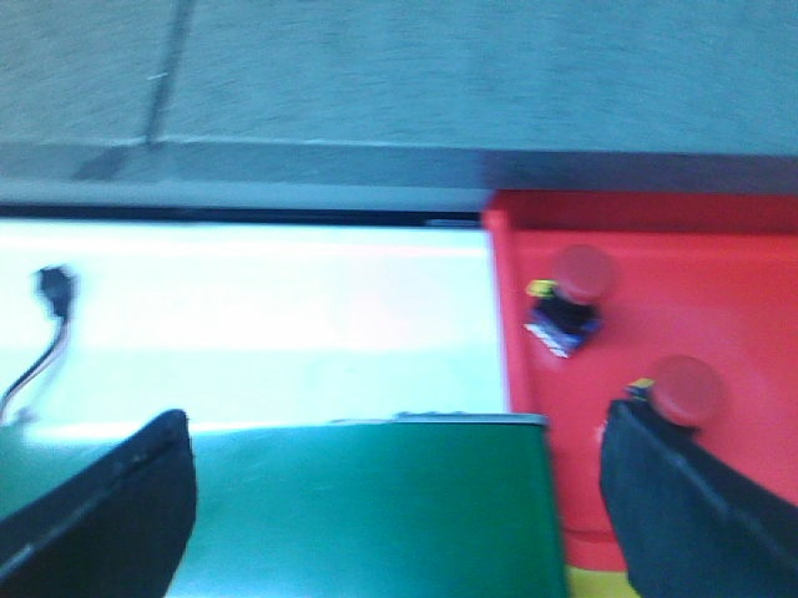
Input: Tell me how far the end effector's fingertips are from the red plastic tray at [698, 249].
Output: ~40.7 cm
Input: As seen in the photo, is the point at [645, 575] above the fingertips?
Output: no
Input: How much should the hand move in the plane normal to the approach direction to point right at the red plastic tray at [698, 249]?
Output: 21.7 cm to the right; 6.4 cm down
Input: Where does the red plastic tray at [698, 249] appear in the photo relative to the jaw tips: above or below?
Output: above
